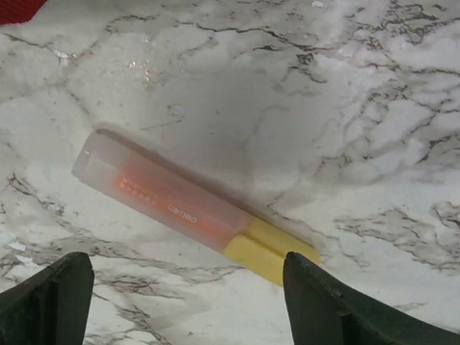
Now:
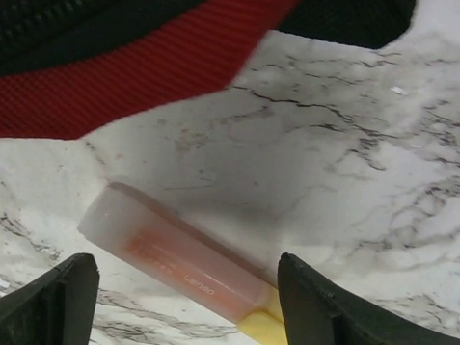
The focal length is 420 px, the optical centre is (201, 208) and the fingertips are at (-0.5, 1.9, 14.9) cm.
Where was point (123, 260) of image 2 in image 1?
[114, 197]
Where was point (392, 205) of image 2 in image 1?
[342, 117]
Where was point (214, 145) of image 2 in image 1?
[176, 81]
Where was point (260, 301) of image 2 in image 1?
[240, 226]
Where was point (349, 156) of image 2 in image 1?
[292, 73]
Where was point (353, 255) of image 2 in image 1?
[319, 174]
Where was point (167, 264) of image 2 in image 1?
[153, 197]
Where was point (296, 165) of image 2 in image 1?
[248, 89]
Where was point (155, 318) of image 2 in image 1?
[156, 266]
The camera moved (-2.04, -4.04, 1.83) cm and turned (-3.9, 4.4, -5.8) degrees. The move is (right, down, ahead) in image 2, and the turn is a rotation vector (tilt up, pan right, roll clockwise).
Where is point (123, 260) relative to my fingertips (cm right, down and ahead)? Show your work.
Same point in image 1: (114, 197)
Lens distortion: small
With the camera's turn undone = (114, 197) rotated by (3.9, -4.4, 5.8) degrees = (82, 157)
Disparity in y = 157 - 260 = -103 px
Pixels from centre = 157 - 208 = -51 px
Depth = (focal length * move down - pixels from centre * move ahead) / disparity = (420 * (-4.04) - (-51) * 1.83) / (-103) = (-1696.8 - (-93.33)) / (-103) = -1603.47 / (-103) = 15.6 cm
Right of the camera = (x - centre x) * depth / focal length = (123 - 201) * 15.6 / 420 = -2.9 cm
Down from the camera = (y - centre y) * depth / focal length = (260 - 208) * 15.6 / 420 = 1.9 cm
Offset = (right, down, depth) - fingertips = (-2.9, 1.9, 15.6) - (-0.5, 1.9, 14.9) = (-2.4, 0.0, 0.7) cm
Between the fingers? maybe
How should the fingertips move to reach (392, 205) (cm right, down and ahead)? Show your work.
Same point in image 1: (342, 117)
Lens distortion: small
With the camera's turn undone = (342, 117) rotated by (3.9, -4.4, 5.8) degrees = (319, 102)
Disparity in y = 102 - 205 = -103 px
Pixels from centre = 102 - 208 = -106 px
Depth = (focal length * move down - pixels from centre * move ahead) / disparity = (420 * (-4.04) - (-106) * 1.83) / (-103) = (-1696.8 - (-193.98)) / (-103) = -1502.82 / (-103) = 14.6 cm
Right of the camera = (x - centre x) * depth / focal length = (392 - 201) * 14.6 / 420 = 6.6 cm
Down from the camera = (y - centre y) * depth / focal length = (205 - 208) * 14.6 / 420 = -0.1 cm
Offset = (right, down, depth) - fingertips = (6.6, -0.1, 14.6) - (-0.5, 1.9, 14.9) = (7.1, -2.0, -0.3) cm
Between the fingers? no
